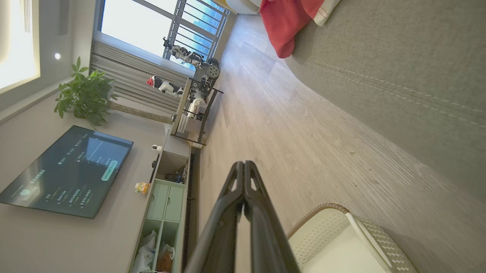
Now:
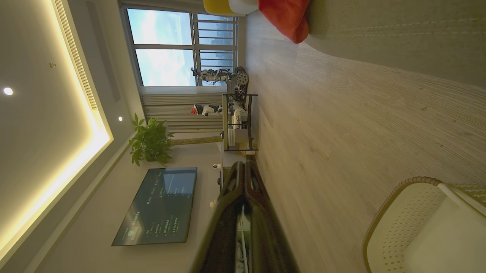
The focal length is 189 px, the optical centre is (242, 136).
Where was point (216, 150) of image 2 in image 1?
[161, 131]
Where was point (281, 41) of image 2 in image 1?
[261, 53]
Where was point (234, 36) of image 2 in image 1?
[219, 27]
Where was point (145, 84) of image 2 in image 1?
[103, 30]
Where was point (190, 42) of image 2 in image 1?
[172, 11]
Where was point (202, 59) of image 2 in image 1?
[178, 33]
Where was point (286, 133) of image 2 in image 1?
[237, 137]
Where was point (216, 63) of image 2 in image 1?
[192, 45]
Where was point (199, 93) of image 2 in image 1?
[162, 66]
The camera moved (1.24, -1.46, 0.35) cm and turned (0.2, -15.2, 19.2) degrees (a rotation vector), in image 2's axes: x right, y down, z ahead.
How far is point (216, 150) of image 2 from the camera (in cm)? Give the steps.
Match in image 1: (161, 131)
Lens distortion: small
With the camera's turn undone = (161, 131) rotated by (-0.2, 15.2, -19.2) degrees = (217, 149)
Parallax in x = 217 − 216 = 1 px, too small to triangulate
Estimated depth ≈ 334.1 cm
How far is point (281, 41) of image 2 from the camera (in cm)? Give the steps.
Match in image 1: (261, 53)
Lens distortion: small
With the camera's turn undone = (261, 53) rotated by (-0.2, 15.2, -19.2) degrees = (283, 40)
Parallax in x = 283 − 281 = 2 px, too small to triangulate
Estimated depth ≈ 146.5 cm
